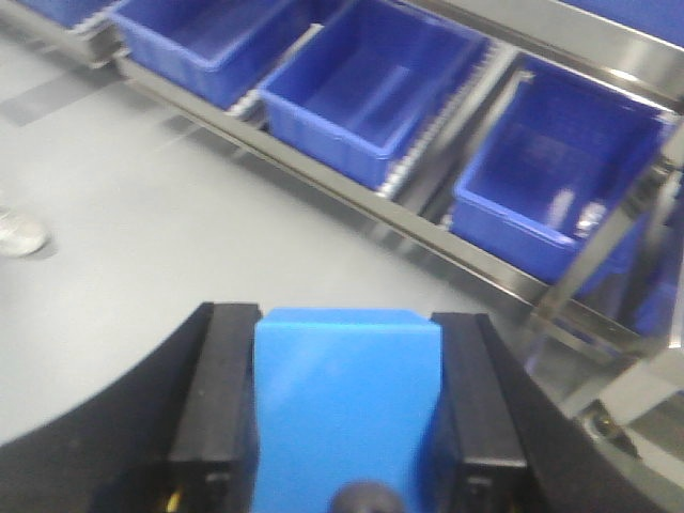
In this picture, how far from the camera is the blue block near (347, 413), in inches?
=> About 4 in.
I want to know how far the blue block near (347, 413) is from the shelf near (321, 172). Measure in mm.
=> About 1173 mm.
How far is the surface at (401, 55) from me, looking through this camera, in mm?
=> About 1484 mm.
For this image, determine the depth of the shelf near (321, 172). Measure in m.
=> About 1.26 m.
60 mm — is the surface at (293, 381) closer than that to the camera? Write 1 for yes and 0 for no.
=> 0
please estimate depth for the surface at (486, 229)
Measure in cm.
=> About 107 cm.
